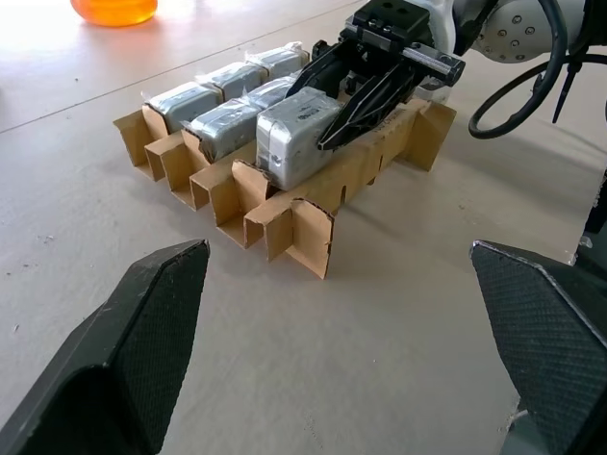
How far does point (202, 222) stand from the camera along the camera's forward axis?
0.241 metres

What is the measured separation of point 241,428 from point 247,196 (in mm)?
123

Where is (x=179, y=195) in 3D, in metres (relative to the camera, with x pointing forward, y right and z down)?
(0.250, -0.082, -0.021)

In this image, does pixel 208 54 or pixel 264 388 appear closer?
pixel 264 388

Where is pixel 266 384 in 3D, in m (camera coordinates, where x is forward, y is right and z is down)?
(0.173, -0.017, 0.072)

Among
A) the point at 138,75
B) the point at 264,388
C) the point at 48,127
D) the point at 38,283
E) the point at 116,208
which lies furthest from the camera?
the point at 138,75

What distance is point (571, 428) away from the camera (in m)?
0.064

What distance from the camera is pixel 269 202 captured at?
0.205m

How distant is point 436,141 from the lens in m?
0.276

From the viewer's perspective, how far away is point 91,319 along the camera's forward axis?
6.4 centimetres

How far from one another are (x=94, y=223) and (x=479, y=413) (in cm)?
23.5

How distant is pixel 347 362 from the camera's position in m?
0.183

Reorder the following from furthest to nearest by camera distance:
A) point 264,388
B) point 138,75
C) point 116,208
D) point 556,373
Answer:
point 138,75 → point 116,208 → point 264,388 → point 556,373

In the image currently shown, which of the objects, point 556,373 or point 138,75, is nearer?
point 556,373

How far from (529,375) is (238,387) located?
12.9cm

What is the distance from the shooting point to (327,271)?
0.223 m

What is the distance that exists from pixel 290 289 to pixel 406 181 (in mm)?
131

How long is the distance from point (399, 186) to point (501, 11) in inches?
5.15

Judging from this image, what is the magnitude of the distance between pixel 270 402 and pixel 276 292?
5.9cm

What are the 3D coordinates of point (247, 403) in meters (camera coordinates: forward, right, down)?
(0.167, -0.025, 0.078)

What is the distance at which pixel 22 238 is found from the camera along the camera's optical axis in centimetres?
22.1

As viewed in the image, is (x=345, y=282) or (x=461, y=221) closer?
(x=345, y=282)

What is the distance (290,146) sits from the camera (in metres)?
0.189
